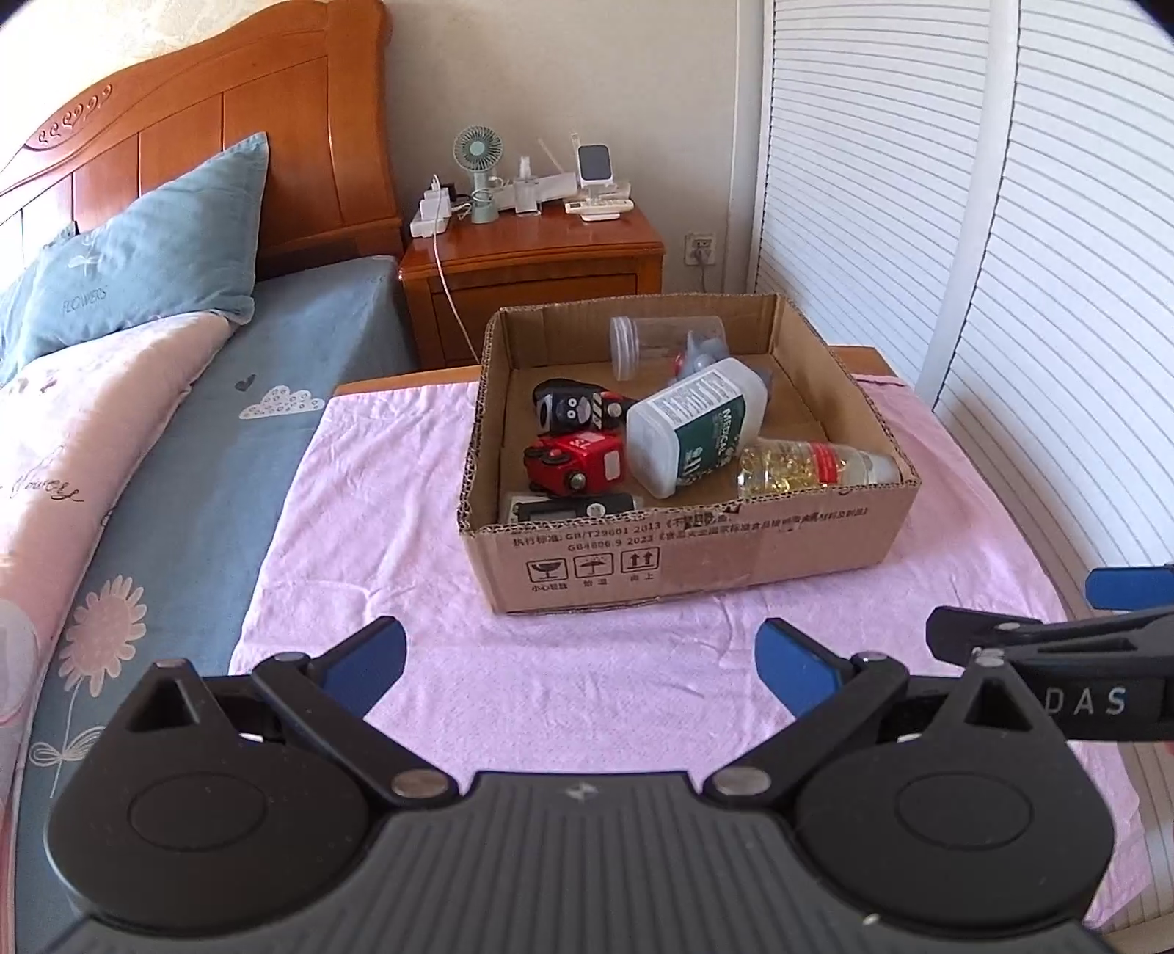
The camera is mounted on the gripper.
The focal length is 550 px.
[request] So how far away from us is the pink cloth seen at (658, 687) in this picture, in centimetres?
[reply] Around 27.7 centimetres.
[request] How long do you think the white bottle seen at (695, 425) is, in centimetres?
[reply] Around 9.9 centimetres.
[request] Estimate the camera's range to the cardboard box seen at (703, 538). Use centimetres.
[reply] Around 27.3 centimetres.
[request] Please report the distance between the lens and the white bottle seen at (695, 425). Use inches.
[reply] Around 12.1 inches.
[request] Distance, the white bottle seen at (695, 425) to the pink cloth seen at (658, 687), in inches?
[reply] Around 5.8 inches.
